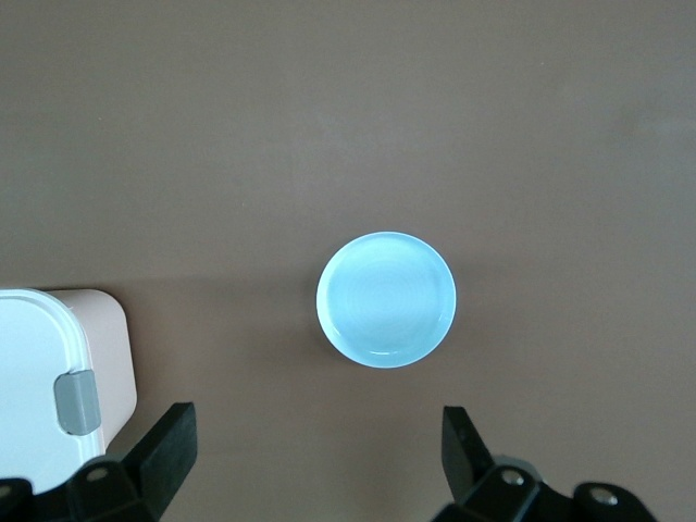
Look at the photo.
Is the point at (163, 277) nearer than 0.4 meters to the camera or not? no
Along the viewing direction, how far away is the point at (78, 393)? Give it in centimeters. Approximately 41.9 centimeters.
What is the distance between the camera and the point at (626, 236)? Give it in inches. I'd say 22.3 inches.
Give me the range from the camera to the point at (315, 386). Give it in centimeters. The camera is 59.0 centimeters from the point at (315, 386).
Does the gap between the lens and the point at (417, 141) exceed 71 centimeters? no
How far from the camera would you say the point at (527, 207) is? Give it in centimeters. 56.0 centimeters from the camera.
